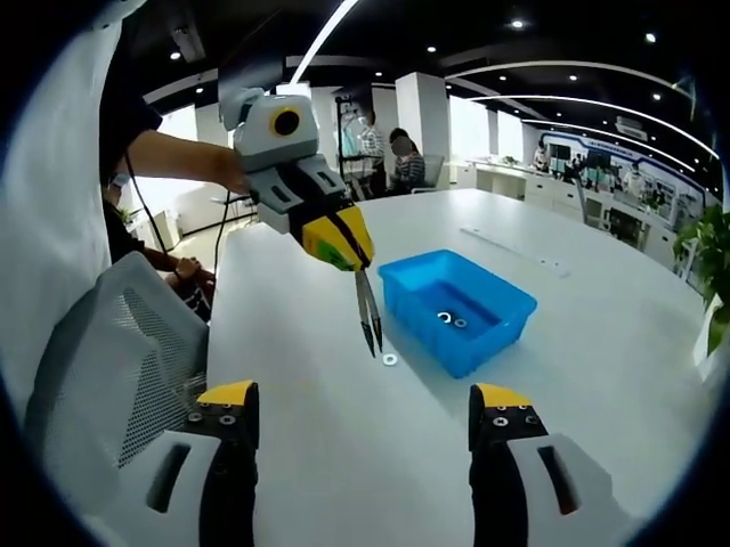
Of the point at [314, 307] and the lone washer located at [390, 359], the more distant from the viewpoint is the point at [314, 307].
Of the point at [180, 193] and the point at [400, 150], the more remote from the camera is the point at [180, 193].
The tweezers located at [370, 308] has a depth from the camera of 18.4 cm.
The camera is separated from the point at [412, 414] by 18.1 cm.
